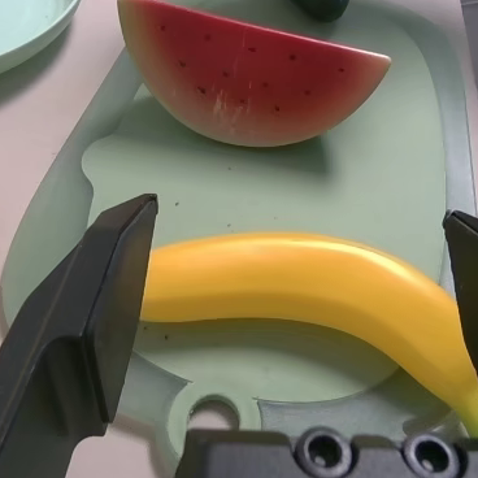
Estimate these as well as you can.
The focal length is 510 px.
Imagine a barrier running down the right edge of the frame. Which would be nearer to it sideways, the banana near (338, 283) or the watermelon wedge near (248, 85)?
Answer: the banana
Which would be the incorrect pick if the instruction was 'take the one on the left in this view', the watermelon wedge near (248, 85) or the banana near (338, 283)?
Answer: the banana
